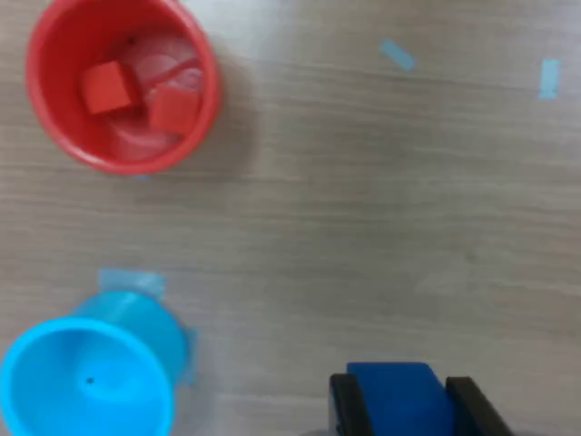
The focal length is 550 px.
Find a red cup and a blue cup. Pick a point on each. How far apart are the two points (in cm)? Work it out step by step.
Red cup: at (152, 35), depth ≈ 33.5 cm
Blue cup: at (97, 371), depth ≈ 38.5 cm
Gap across the image ≈ 22.1 cm
Depth gap = 38.5 - 33.5 = 5.0 cm
Straight-line distance = √(gap across the image² + depth gap²) = √(22.1² + 5.0²) = 22.7 cm
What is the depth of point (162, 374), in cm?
30.8
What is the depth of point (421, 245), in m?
0.365
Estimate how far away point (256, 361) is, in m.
0.386
